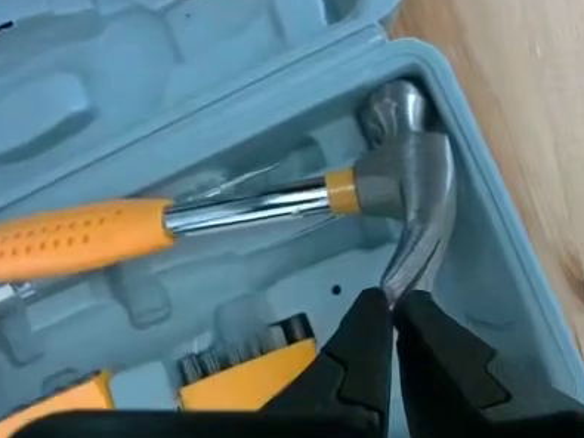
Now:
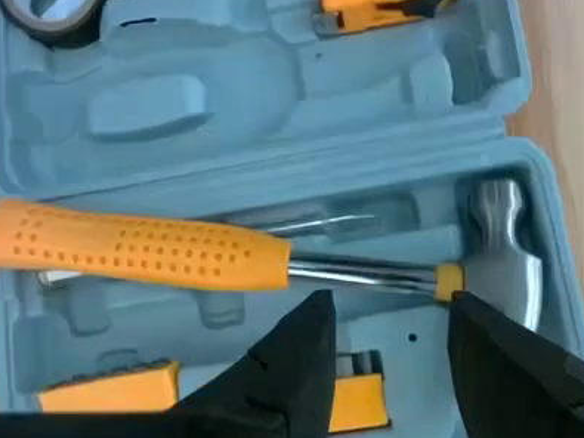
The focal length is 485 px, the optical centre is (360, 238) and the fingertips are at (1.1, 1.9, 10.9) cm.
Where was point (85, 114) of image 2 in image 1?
out of view
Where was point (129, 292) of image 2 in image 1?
[47, 307]
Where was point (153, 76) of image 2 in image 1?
[29, 84]
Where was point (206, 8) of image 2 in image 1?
out of view
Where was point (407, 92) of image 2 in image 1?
[277, 24]
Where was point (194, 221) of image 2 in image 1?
[77, 207]
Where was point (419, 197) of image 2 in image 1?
[318, 135]
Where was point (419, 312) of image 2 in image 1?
[339, 261]
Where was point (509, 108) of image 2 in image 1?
[382, 11]
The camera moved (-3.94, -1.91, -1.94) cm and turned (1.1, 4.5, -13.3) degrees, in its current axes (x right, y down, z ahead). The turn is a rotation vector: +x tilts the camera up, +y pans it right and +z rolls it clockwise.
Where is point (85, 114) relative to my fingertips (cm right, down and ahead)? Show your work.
Match in image 1: out of view, so can't triangulate
Estimated depth: about 19.5 cm
Right of the camera = (x - centre x) * depth / focal length = (85 - 360) * 19.5 / 485 = -11.1 cm
Down from the camera = (y - centre y) * depth / focal length = (114 - 238) * 19.5 / 485 = -5.0 cm
From the fingertips = (right, down, depth) - fingertips = (-11.1, -5.0, 19.5) - (1.1, 1.9, 10.9) = (-12.2, -6.9, 8.6) cm
If I closed now, would that point be between the fingertips? no
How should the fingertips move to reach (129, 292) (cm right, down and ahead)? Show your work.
Match in image 1: (47, 307)
Lens distortion: small
With the camera's turn undone = (47, 307) rotated by (-1.1, -4.5, 13.3) degrees = (-19, 238)
Parallax in x = -19 - 129 = -148 px
Pixels from centre = -19 - 360 = -379 px
Depth = (focal length * move right - pixels from centre * move ahead) / parallax = (485 * (-3.94) - (-379) * (-1.94)) / (-148) = (-1910.9 - 735.26) / (-148) = -2646.16 / (-148) = 17.9 cm
Right of the camera = (x - centre x) * depth / focal length = (129 - 360) * 17.9 / 485 = -8.5 cm
Down from the camera = (y - centre y) * depth / focal length = (292 - 238) * 17.9 / 485 = 2.0 cm
From the fingertips = (right, down, depth) - fingertips = (-8.5, 2.0, 17.9) - (1.1, 1.9, 10.9) = (-9.6, 0.1, 7.0) cm
If I closed now, would that point be between the fingertips? no
